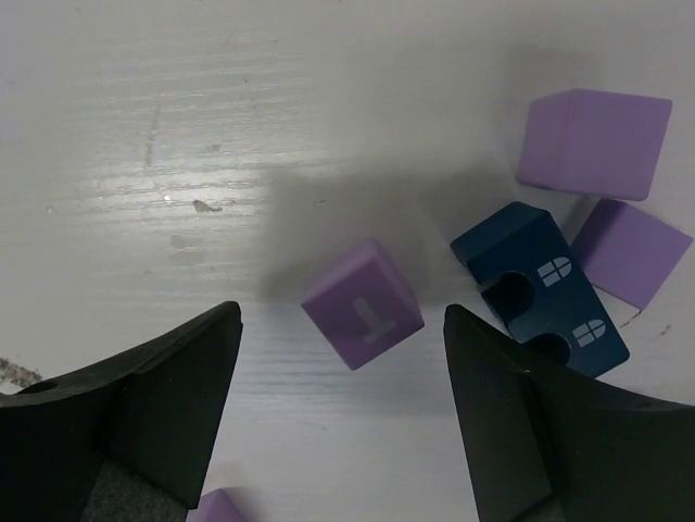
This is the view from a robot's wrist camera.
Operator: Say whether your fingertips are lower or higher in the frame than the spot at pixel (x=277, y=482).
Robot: In the frame, the fingertips appear higher than the spot at pixel (x=277, y=482).
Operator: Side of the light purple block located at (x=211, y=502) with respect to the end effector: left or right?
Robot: Confirmed: left.
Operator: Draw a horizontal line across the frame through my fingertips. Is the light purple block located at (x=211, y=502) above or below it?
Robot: The light purple block located at (x=211, y=502) appears below the fingertips in the frame.
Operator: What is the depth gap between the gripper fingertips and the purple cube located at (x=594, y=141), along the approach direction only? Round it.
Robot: Estimated 0.02 meters.
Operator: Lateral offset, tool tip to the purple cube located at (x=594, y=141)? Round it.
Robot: 0.07 meters to the right.
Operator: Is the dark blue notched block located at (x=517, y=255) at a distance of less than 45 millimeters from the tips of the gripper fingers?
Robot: no
